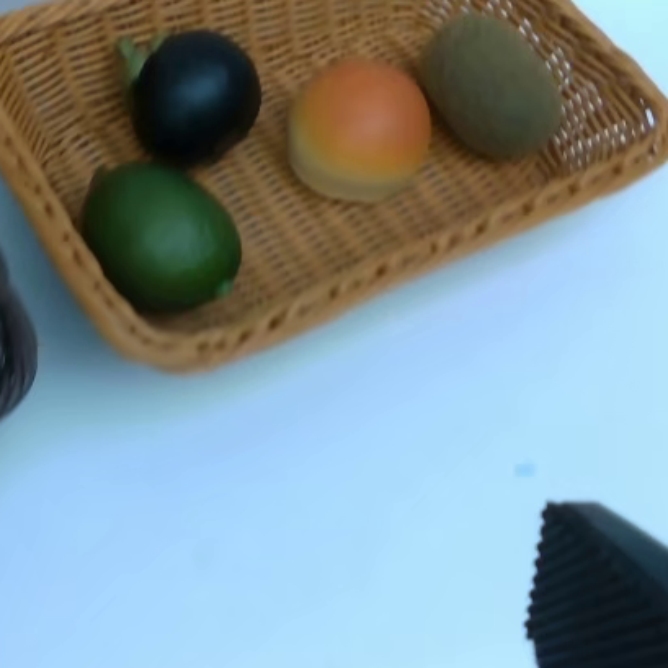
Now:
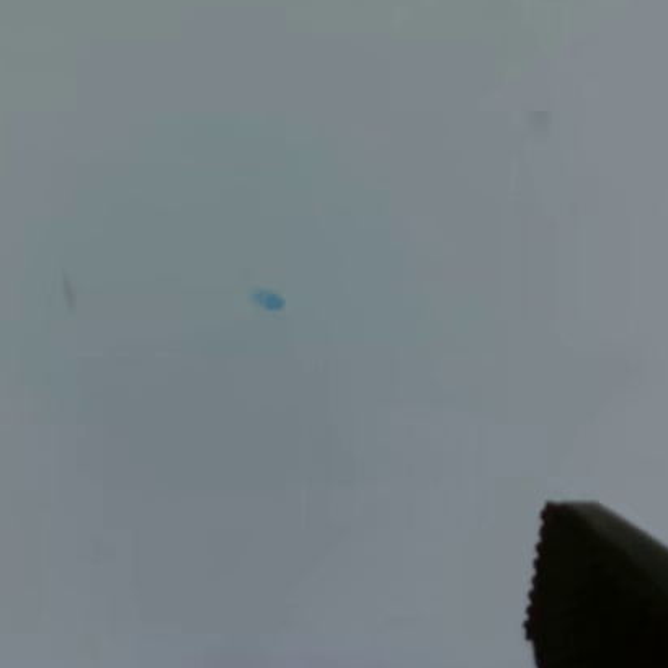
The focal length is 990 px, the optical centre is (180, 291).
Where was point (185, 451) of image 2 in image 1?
out of view
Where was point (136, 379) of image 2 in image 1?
out of view
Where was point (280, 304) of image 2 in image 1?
out of view
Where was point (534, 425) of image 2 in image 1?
out of view
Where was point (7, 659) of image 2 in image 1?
out of view
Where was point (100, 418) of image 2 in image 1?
out of view
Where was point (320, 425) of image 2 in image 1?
out of view
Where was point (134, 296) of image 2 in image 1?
out of view
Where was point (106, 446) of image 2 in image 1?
out of view
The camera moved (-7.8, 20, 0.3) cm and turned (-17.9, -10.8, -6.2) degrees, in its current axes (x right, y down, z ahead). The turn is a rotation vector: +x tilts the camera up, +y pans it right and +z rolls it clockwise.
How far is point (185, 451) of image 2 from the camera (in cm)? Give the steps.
Same point in image 1: out of view, so can't triangulate
Depth by eye ≈ 36.2 cm
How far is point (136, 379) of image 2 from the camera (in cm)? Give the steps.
Same point in image 1: out of view, so can't triangulate
Depth by eye ≈ 36.9 cm
